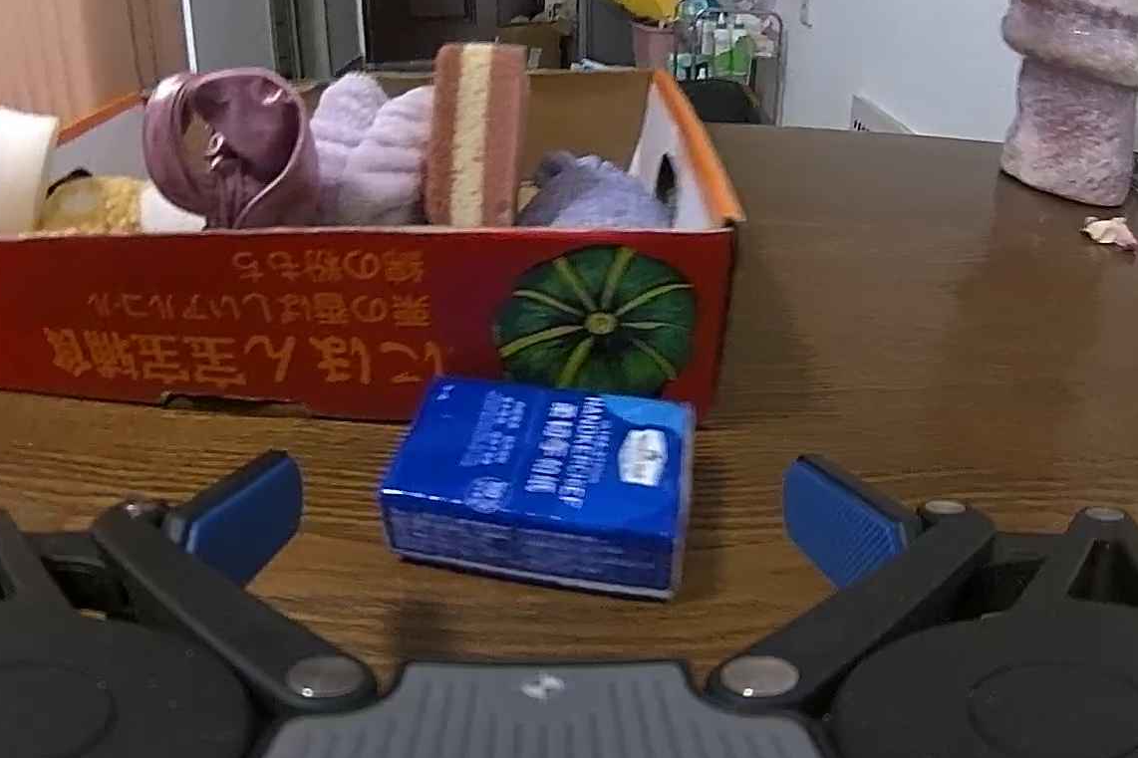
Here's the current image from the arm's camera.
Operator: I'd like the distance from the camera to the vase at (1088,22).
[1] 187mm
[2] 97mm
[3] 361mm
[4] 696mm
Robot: 3
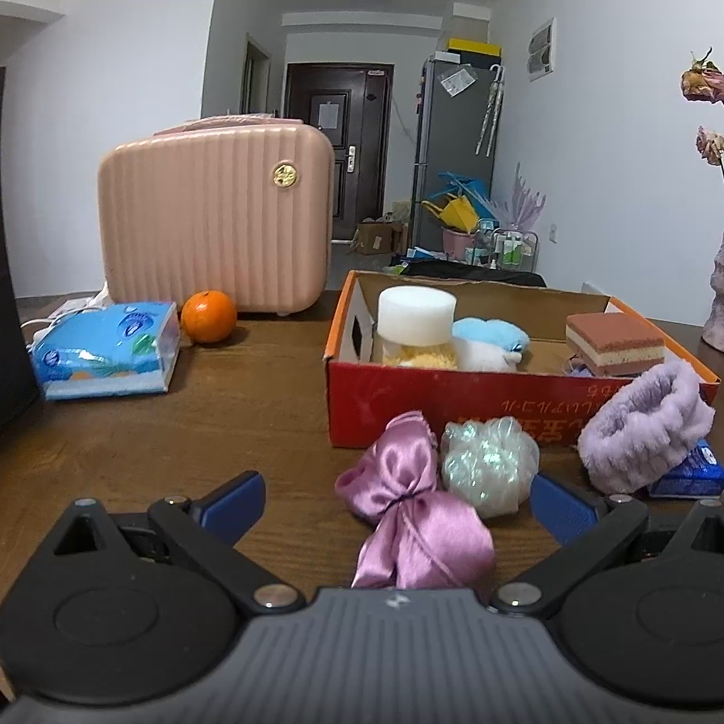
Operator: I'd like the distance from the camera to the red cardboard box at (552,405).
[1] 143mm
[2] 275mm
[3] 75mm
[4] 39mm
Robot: 2
